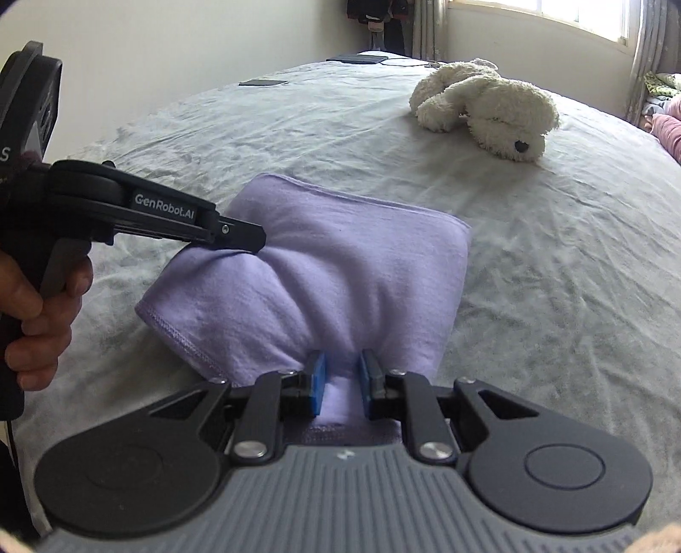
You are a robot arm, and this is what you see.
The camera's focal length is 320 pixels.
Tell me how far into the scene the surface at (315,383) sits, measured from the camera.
0.101 metres
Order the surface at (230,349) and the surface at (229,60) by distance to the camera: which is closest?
the surface at (230,349)
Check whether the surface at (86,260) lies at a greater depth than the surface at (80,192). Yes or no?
yes
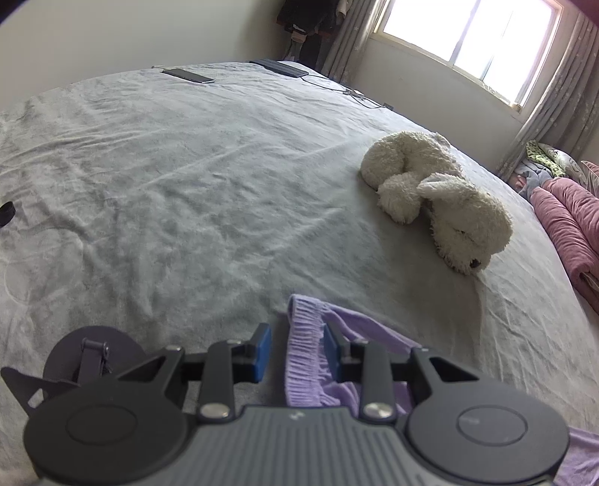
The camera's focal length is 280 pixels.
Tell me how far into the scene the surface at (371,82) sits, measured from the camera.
1.941 metres
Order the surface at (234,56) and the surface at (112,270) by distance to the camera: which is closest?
the surface at (112,270)
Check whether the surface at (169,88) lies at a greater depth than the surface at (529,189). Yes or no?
no
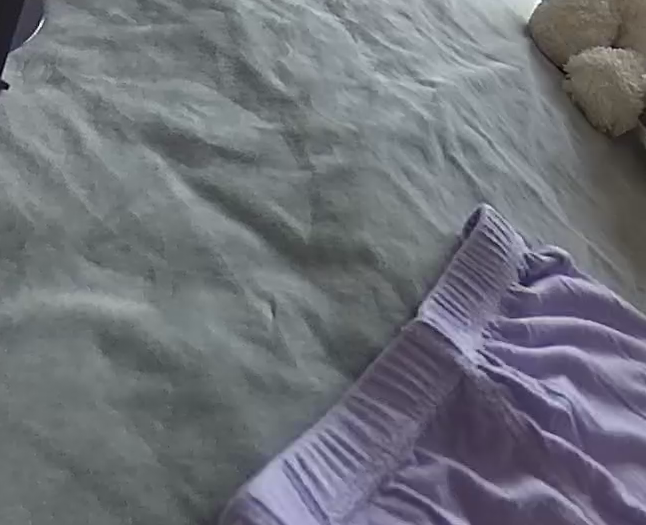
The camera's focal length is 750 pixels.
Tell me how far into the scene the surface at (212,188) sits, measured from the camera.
0.238 metres
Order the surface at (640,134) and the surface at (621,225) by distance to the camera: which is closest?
the surface at (621,225)
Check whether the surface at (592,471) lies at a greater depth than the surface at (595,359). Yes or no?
no
